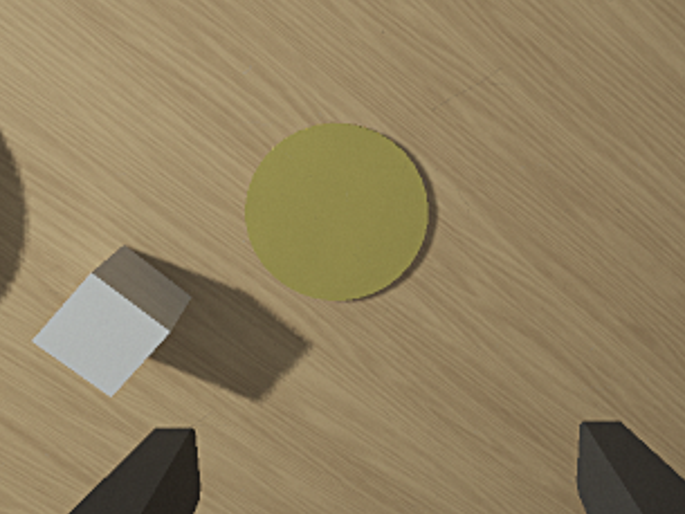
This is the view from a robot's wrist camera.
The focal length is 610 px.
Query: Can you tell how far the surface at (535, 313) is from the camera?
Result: 37.3 centimeters.
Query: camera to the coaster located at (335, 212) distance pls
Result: 34.8 centimeters.
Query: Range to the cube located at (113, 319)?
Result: 31.8 centimeters.
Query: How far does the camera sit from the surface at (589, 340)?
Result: 37.9 centimeters.
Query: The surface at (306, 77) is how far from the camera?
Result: 32.8 centimeters.
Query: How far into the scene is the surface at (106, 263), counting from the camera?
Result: 32.7 centimeters.
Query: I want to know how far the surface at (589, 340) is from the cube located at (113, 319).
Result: 27.8 centimeters.
